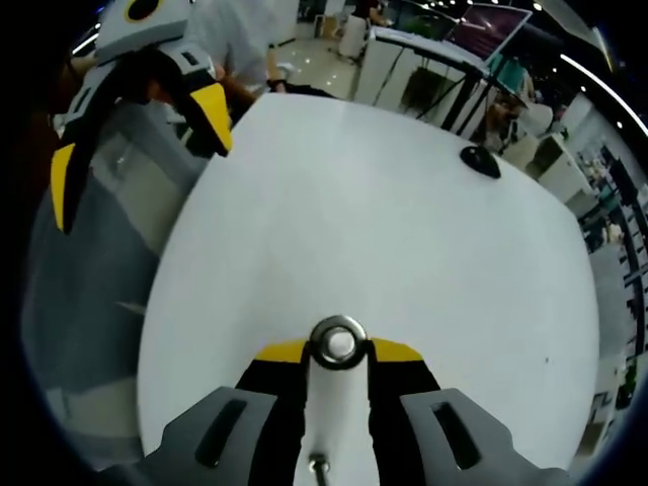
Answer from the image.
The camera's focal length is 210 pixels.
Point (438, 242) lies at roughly 10 in from the camera.
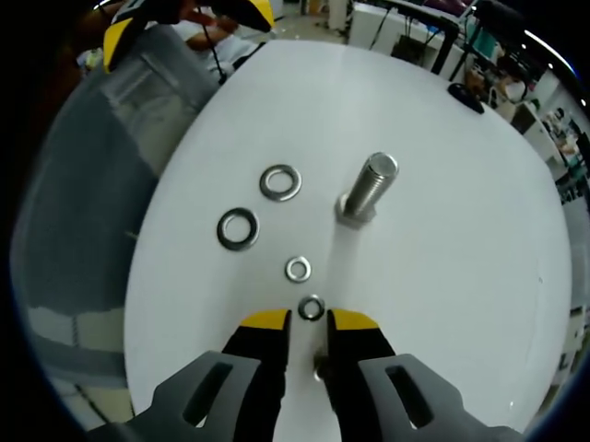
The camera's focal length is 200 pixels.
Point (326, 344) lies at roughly 5 in from the camera.
